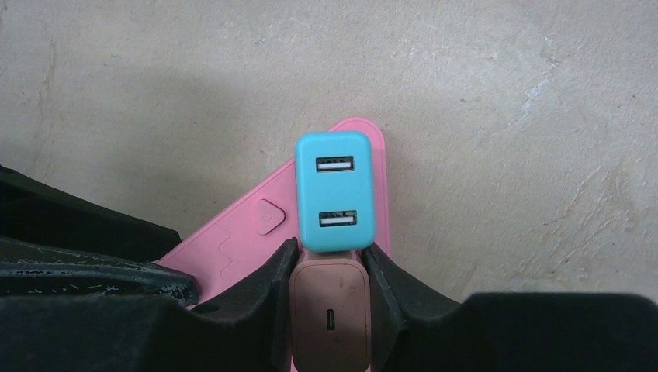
I'm trying to tell which is farther from the camera, the surface at (152, 21) or the tan plug at (329, 309). -> surface at (152, 21)
is the surface at (233, 232) nearer to camera compared to the surface at (240, 93)
True or false? -> True.
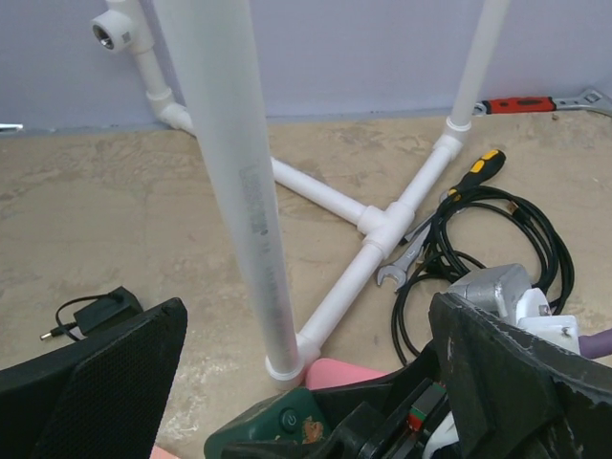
I'm trying to tell which is farther from the camera, the surface at (327, 30) or the small black adapter at (108, 308). -> surface at (327, 30)
is the yellow-handled screwdriver at (483, 163) nearer to camera compared to the red-handled wrench at (553, 102)
True or false? -> True.
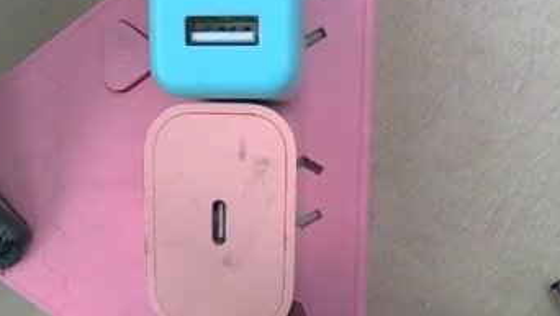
I'm trying to tell which is farther from the camera, the surface at (554, 141) or the peach charger at (216, 225). -> surface at (554, 141)
is the surface at (231, 252) nearer to camera compared to the surface at (22, 194)
True or false? -> True.
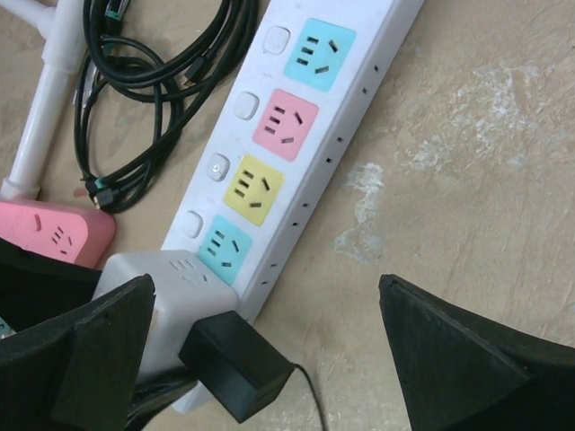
I'm trying to tell which is farther from the camera, the black plug at (234, 364) or the surface at (339, 200). -> surface at (339, 200)
